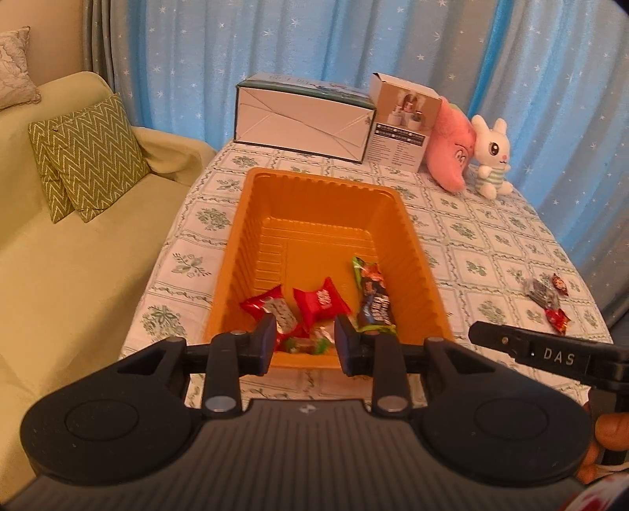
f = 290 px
Would the pink plush at column 448, row 153 be farther from the viewpoint than the dark pack at column 543, row 293?
yes

the white bunny plush at column 491, row 157 vs the orange tray at column 413, row 240, which is further away
Answer in a sentence.
I think the white bunny plush.

How far is the dark snack bar at column 376, row 303 from me, looking through this camera, in millimetres? Tell me briefly.
Depth: 311 millimeters.

Depth of point column 176, row 164 from the viewer, in millimetres? Answer in a sentence.
It's 995 millimeters away.

Which has the larger distance to the camera, point column 95, row 142 or point column 208, row 368? Answer in a sentence.
That's point column 95, row 142.

